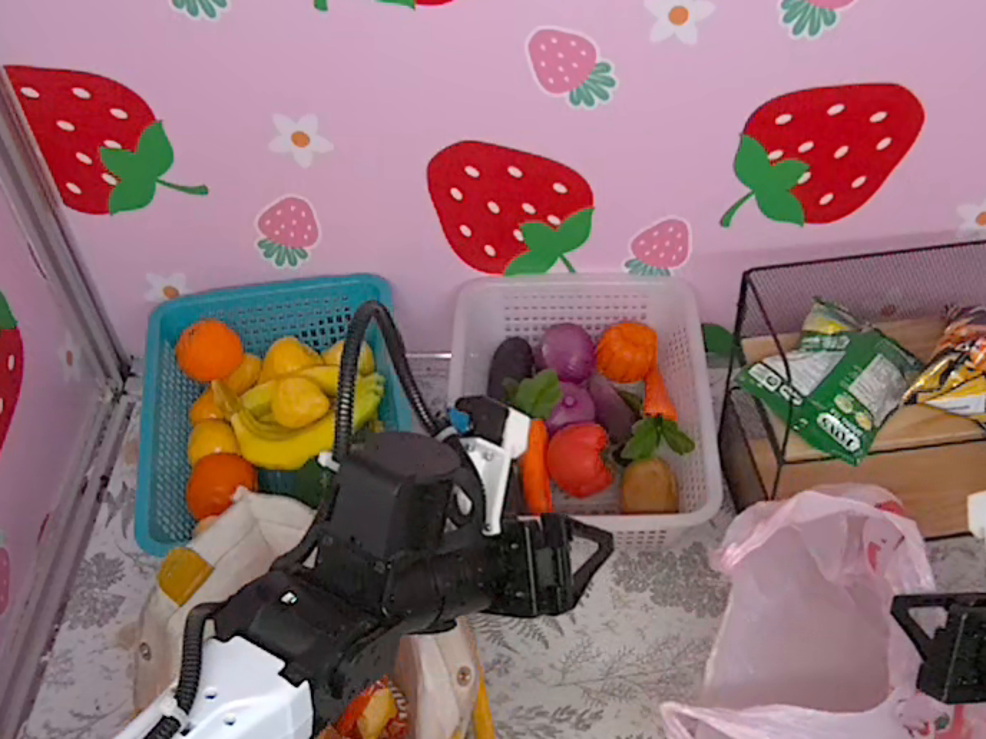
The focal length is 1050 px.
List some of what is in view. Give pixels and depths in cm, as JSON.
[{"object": "green snack packet", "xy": [840, 387], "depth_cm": 93.6}, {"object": "orange toy tangerine", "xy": [211, 351], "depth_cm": 114.8}, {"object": "yellow toy lemon", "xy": [298, 404], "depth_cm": 109.5}, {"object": "orange toy pumpkin", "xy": [628, 351], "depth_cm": 116.7}]
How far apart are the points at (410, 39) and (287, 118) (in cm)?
16.5
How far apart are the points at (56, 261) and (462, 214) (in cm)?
43.8
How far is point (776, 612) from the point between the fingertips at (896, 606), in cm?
17.8
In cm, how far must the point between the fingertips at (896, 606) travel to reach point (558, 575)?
26.9
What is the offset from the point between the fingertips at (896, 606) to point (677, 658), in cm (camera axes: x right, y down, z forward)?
-13.8, 8.0, 22.0
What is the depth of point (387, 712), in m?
0.827
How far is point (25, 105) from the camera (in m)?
1.025
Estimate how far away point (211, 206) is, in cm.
111.8
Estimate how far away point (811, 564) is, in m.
0.967
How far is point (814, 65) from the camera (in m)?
0.997
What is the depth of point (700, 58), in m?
0.993
